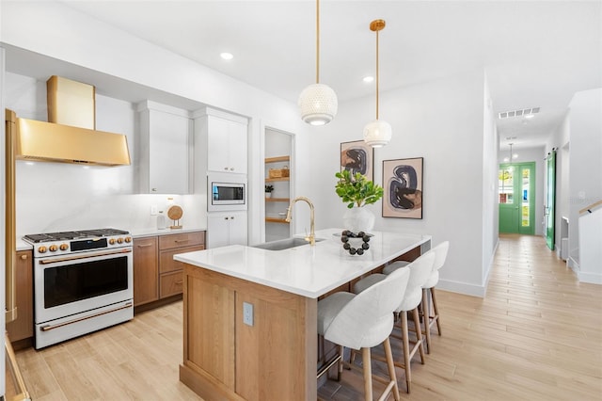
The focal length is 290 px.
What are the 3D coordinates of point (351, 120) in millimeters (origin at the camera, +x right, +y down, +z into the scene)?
(835, -1319, 4891)

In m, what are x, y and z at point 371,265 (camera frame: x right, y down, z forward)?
(0.41, 0.39, 1.74)

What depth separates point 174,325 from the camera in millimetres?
2973

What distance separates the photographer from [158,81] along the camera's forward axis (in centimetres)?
318

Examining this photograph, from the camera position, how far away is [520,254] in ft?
20.9

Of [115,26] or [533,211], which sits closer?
[115,26]

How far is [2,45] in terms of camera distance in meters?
2.26

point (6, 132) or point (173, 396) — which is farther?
point (173, 396)

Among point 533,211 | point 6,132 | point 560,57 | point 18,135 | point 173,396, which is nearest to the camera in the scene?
point 6,132

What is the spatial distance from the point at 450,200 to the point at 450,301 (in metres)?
1.33

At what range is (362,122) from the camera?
476 cm

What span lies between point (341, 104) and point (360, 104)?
0.36 metres

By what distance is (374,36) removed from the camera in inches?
118

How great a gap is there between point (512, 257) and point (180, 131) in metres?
6.68

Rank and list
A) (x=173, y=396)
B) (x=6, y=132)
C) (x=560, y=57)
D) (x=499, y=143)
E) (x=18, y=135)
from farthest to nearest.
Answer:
(x=499, y=143), (x=560, y=57), (x=18, y=135), (x=173, y=396), (x=6, y=132)

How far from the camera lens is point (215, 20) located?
9.02ft

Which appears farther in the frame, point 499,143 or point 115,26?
point 499,143

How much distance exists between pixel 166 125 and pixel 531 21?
401cm

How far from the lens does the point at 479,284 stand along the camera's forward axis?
379 cm

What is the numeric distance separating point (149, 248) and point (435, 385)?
296 cm

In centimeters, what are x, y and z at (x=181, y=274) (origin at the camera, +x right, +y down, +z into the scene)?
(-145, 89, 356)

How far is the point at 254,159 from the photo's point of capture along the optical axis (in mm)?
4340

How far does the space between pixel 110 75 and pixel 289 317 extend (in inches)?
112
